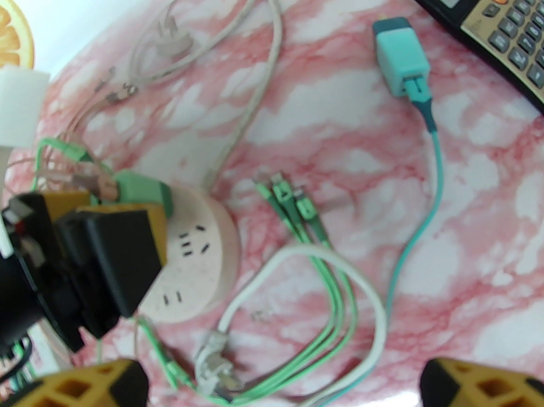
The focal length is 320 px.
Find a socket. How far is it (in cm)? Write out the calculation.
Pixel: (198, 276)
Edge pixels: (180, 322), (212, 198)
Apparent size = √((212 - 180)² + (322 - 198)²) = 128 px
Real size ≈ 8.9 cm
Distance from the camera = focal length × real size / apparent size = 320 × 8.9 / 128 = 22.2 cm
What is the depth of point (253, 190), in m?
0.228
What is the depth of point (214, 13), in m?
0.254
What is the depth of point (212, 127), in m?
0.242
